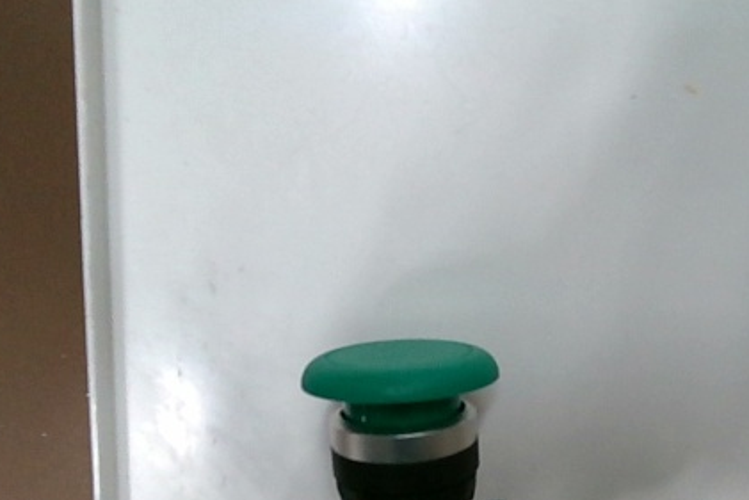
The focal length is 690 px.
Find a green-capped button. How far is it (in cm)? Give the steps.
Position in the image: (395, 385)
Edge pixels: (308, 392), (495, 380)
Size in pixels = √((495 − 308)² + (392 − 380)²) = 187 px
Actual size ≈ 3.7 cm
Depth = focal length × actual size ÷ size in pixels = 690 × 3.7 ÷ 187 = 13.7 cm
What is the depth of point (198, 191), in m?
0.158
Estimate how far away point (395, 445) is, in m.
0.131
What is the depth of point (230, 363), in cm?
16.7
